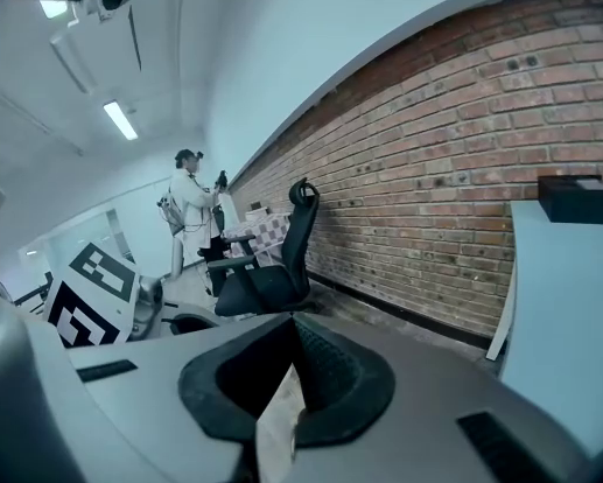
(1) distance camera the surface at (336, 203)
Use meters. No need to be exact.
Solution: 1.2 m.
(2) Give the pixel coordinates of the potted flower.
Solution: I don't see any potted flower in this image.
